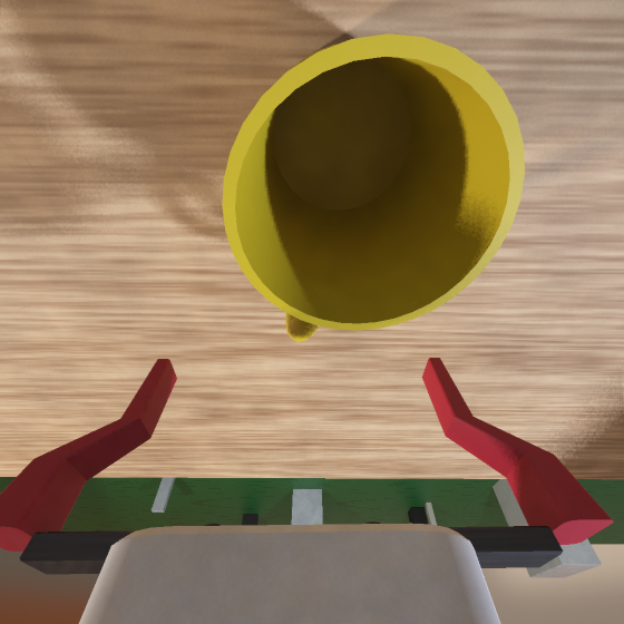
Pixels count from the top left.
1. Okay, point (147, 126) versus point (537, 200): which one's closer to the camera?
Point (147, 126)
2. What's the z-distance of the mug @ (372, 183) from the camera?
6 inches
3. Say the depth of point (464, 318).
9 inches
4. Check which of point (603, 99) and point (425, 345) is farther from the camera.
Point (425, 345)
